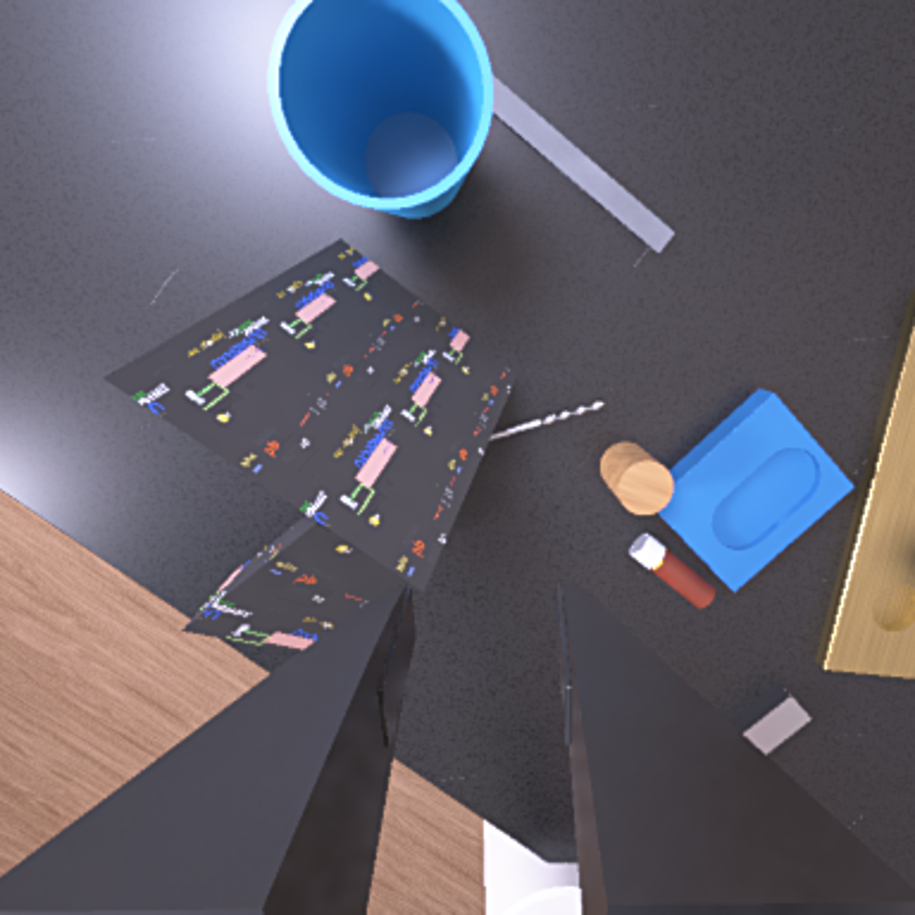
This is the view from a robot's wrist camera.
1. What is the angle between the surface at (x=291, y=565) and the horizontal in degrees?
45
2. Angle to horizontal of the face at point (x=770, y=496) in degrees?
0
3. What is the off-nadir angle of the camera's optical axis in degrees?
13
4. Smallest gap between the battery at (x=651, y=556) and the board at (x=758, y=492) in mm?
6
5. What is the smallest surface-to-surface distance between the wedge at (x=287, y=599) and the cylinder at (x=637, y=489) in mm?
112
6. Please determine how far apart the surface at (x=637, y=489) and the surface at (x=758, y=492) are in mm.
80
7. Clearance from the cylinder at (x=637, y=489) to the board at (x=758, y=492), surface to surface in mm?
6
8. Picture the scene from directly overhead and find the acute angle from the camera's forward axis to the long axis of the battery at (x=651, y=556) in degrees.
56
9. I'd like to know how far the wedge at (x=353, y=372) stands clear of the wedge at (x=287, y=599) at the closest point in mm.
38
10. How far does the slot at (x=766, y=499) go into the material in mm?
5
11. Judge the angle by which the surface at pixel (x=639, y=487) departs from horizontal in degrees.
0
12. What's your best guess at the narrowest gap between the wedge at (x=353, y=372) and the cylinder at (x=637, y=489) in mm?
62
